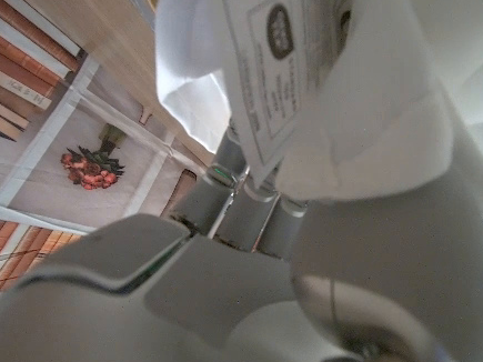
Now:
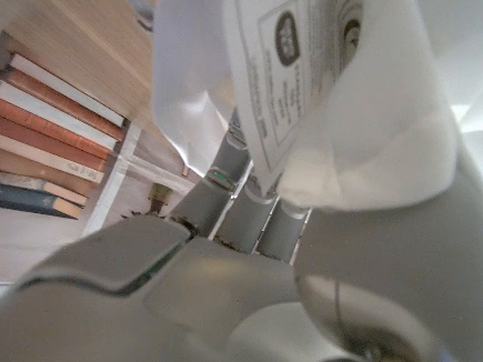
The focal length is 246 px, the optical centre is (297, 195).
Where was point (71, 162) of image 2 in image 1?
[14, 80]
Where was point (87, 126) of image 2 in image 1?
[36, 46]
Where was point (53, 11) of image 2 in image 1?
out of view
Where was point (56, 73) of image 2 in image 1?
out of view
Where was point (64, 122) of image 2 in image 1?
[10, 36]
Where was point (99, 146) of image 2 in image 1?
[48, 70]
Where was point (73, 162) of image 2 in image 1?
[16, 81]
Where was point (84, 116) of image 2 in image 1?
[34, 35]
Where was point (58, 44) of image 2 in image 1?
out of view
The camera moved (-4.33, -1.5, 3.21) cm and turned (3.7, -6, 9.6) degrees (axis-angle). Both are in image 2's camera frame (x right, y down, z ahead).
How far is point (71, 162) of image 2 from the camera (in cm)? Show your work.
Same point in image 1: (14, 80)
Lens distortion: small, but non-square pixels can throw off triangulation
Estimated depth: about 34.1 cm
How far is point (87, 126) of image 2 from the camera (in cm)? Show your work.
Same point in image 1: (36, 46)
Lens distortion: small, but non-square pixels can throw off triangulation
Estimated depth: about 34.7 cm
